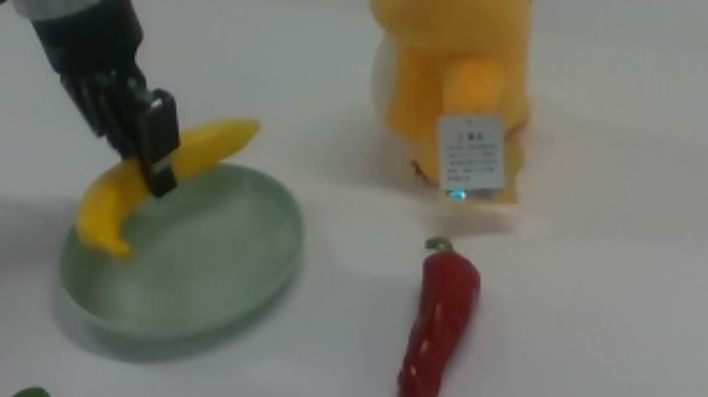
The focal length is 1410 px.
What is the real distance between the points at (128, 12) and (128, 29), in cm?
1.2
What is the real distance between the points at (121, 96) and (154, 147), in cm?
4.6
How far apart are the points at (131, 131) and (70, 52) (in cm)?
8.5
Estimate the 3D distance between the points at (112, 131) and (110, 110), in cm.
4.8
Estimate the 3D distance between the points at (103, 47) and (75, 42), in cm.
2.1
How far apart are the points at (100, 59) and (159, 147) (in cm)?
8.6
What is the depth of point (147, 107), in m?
1.035
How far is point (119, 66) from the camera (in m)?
1.043
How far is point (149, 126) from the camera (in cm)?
104.1
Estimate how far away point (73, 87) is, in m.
1.125
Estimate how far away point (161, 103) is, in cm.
104.0
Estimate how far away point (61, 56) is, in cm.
103.7
